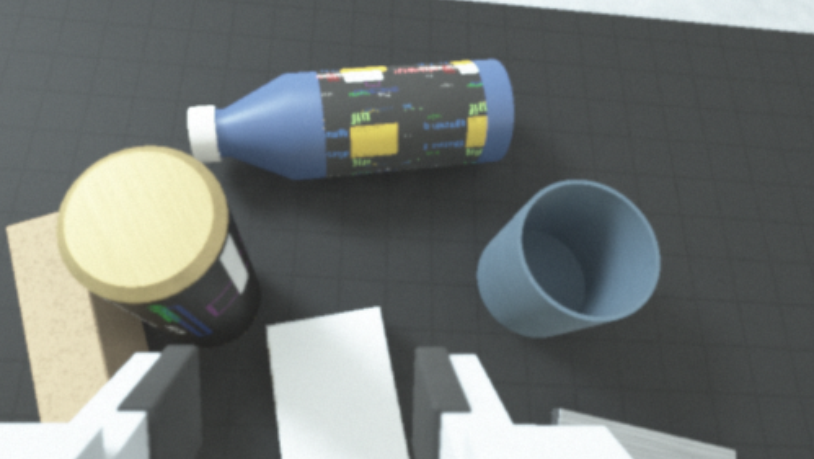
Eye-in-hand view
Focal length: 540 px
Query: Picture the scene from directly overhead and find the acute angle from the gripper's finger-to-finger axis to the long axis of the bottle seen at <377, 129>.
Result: 8 deg.
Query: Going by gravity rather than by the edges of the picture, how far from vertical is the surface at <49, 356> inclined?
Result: 90 deg.
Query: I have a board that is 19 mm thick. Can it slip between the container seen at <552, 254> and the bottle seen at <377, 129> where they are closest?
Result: Yes.
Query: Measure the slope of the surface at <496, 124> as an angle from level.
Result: 44 deg.
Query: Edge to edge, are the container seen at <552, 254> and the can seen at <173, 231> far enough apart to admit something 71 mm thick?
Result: Yes.
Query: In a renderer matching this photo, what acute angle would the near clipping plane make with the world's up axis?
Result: 69 deg.
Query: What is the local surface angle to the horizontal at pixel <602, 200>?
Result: 89 deg.
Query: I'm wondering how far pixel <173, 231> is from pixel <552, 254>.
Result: 229 mm.
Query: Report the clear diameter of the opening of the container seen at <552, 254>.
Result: 64 mm.
